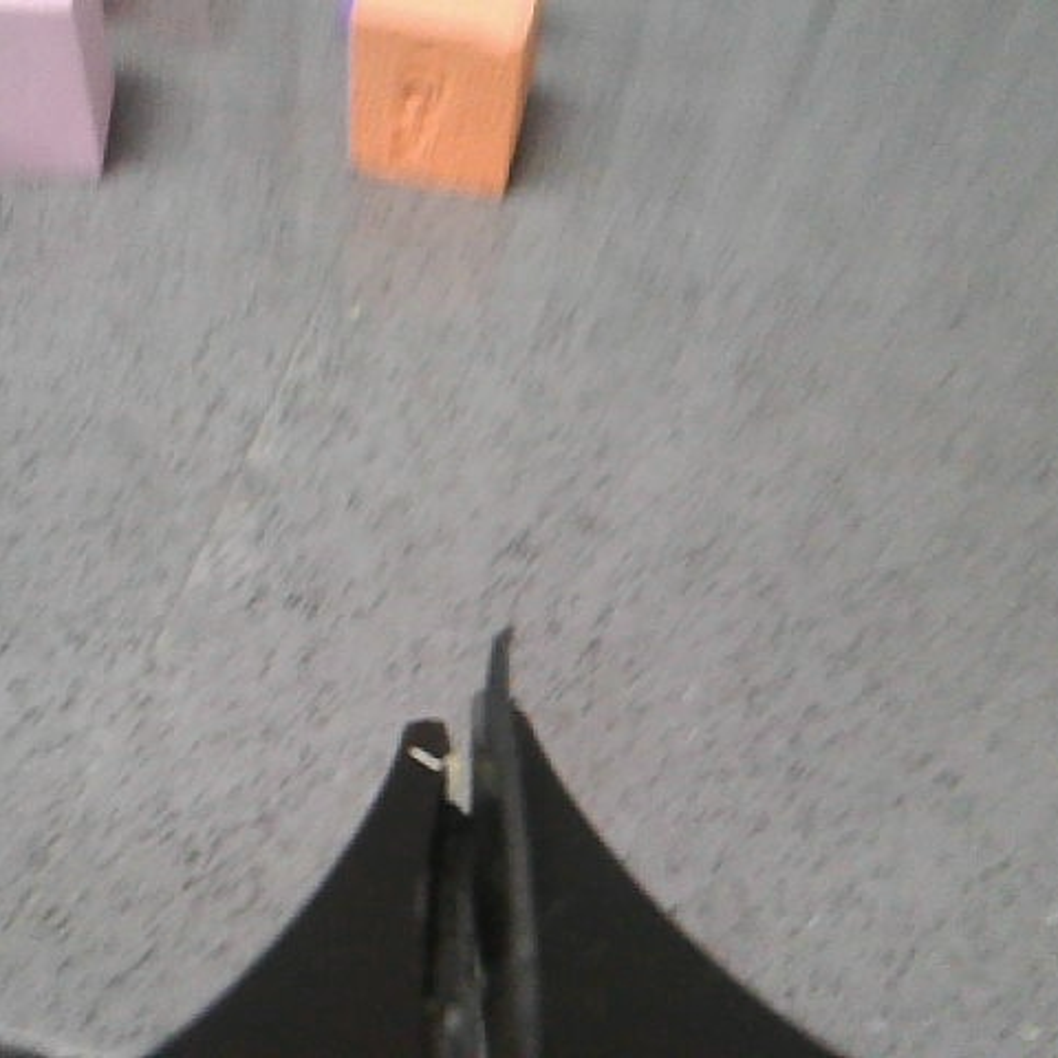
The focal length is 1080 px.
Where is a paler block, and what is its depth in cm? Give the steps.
Position in the image: (439, 67)
Edge pixels: (351, 98), (525, 98)
Apparent size = 525 − 351 = 174 px
True size ≈ 6.2 cm
Depth = focal length × true size ÷ apparent size = 1080 × 6.2 ÷ 174 = 38.5 cm
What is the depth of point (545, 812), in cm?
9.1
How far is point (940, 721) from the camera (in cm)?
27.6
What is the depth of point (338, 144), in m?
0.421
